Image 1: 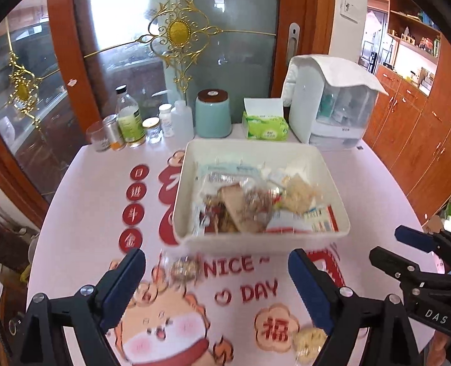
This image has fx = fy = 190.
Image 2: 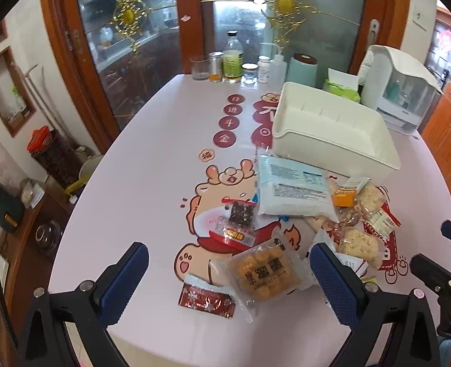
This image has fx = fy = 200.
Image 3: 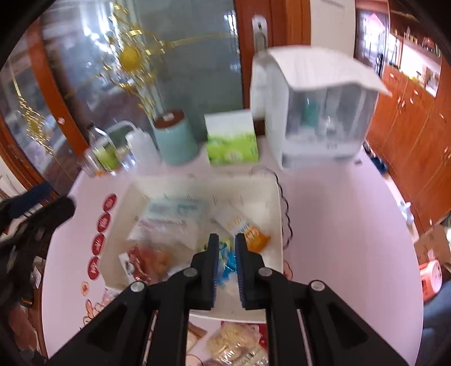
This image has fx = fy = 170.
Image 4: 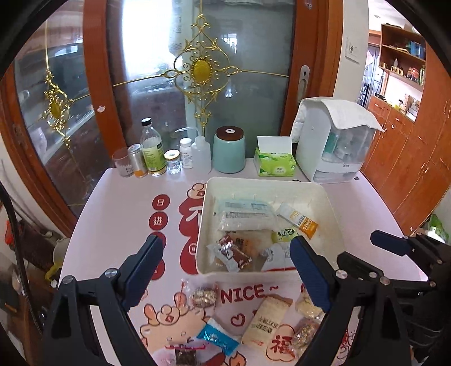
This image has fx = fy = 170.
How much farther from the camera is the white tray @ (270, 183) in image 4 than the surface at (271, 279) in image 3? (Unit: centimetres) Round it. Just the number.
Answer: 37
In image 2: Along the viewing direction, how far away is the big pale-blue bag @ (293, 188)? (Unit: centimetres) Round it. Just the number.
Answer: 31
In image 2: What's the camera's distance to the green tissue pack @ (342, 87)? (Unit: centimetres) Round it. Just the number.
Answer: 55
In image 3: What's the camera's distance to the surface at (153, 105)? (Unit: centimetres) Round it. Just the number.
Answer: 44
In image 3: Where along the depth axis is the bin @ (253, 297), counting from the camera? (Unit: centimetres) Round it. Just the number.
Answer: 6
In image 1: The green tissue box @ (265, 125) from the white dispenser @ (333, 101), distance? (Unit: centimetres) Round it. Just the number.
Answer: 22
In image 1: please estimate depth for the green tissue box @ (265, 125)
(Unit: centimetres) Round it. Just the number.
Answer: 55
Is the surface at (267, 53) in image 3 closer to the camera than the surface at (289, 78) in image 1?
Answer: yep
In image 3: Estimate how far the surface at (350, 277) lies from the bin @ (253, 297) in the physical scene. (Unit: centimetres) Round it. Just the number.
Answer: 32
